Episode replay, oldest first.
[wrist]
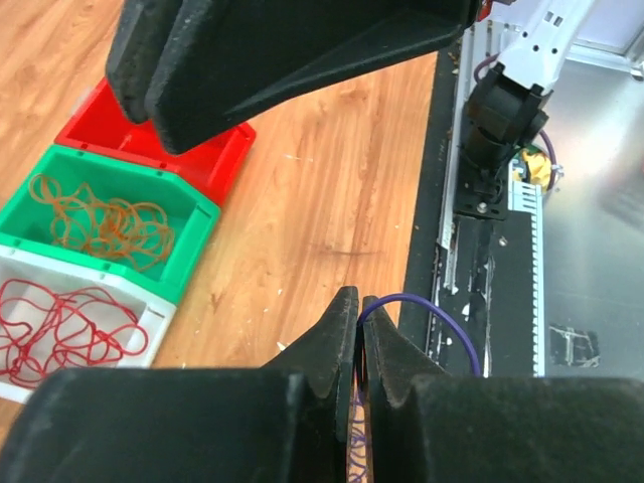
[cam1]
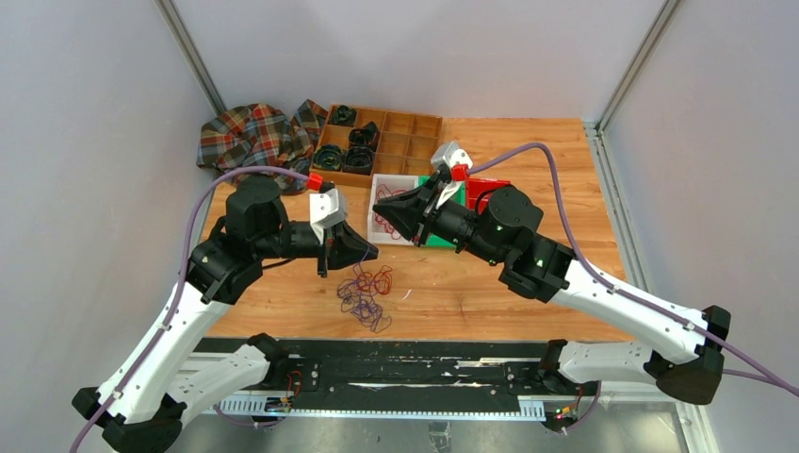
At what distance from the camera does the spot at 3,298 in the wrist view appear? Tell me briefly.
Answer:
Depth: 18.2 inches.
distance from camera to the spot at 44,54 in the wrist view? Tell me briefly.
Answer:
It's about 26.0 inches away.
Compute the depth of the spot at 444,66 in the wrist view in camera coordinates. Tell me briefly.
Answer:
The spot at 444,66 in the wrist view sits about 26.8 inches away.
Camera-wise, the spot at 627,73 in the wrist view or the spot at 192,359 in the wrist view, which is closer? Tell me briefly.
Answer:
The spot at 192,359 in the wrist view is closer to the camera.
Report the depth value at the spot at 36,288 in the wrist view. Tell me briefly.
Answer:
About 19.0 inches from the camera.
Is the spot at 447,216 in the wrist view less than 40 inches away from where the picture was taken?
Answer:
Yes.
